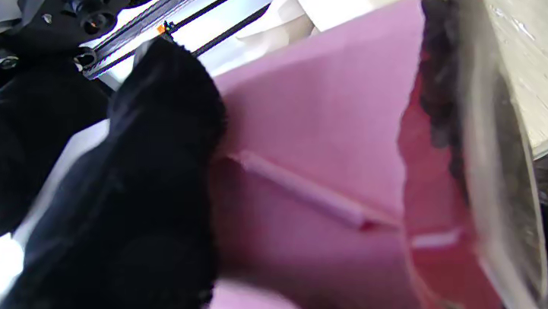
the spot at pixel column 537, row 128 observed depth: 351 millimetres.
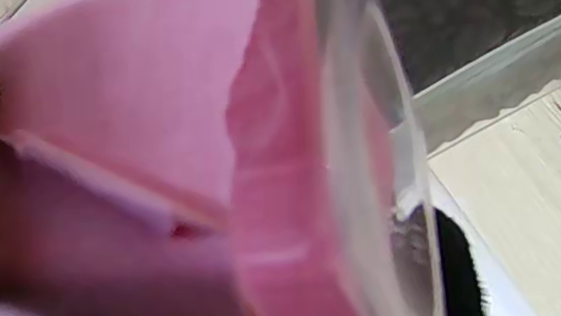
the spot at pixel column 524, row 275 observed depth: 465 millimetres.
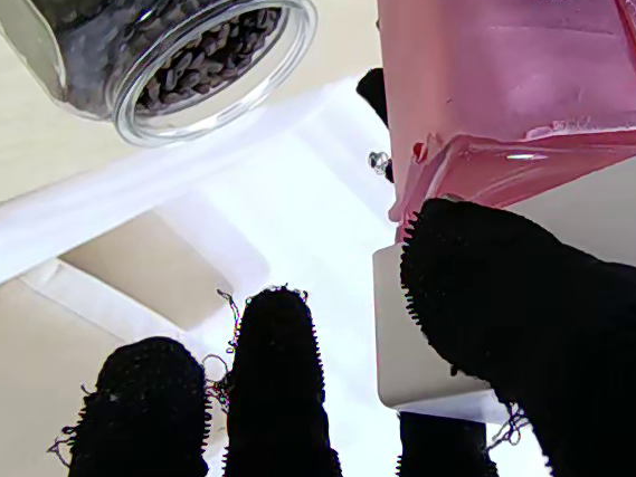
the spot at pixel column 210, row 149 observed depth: 678 millimetres.
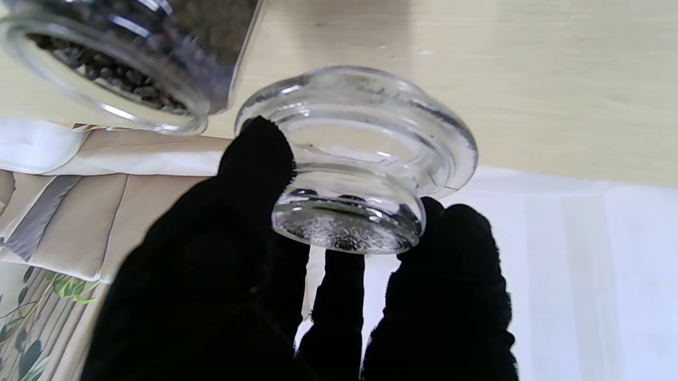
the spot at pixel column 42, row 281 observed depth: 518 millimetres.
